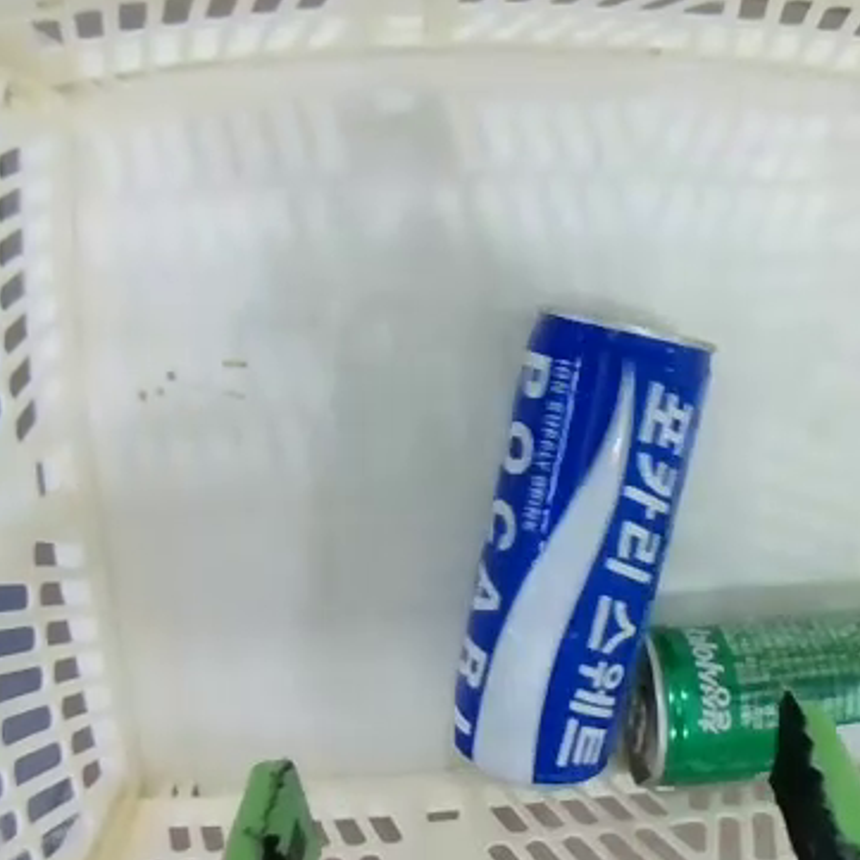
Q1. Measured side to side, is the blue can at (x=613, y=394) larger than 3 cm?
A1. yep

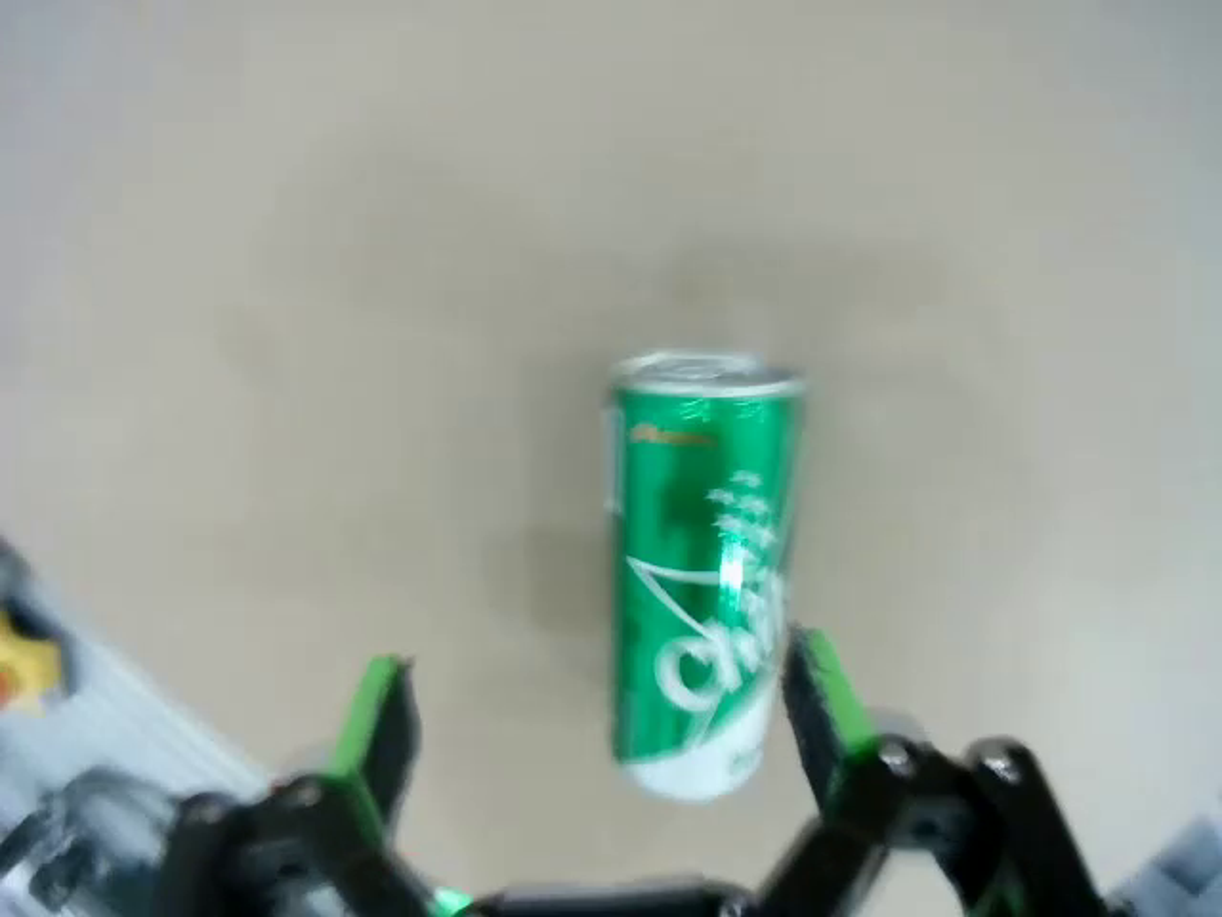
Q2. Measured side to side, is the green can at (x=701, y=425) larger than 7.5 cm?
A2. nope

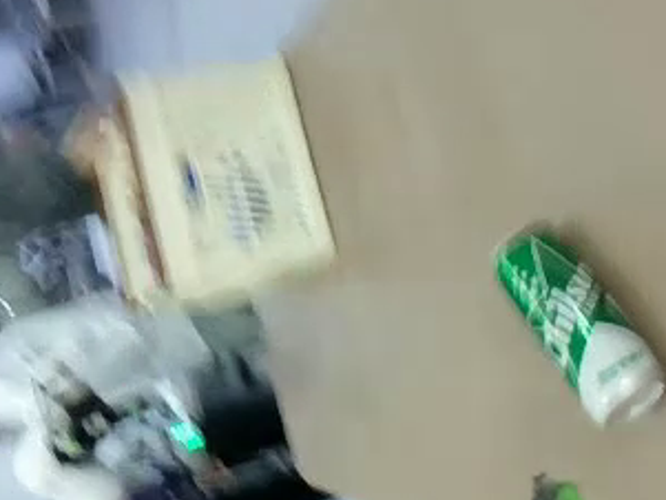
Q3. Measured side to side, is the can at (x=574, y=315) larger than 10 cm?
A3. nope

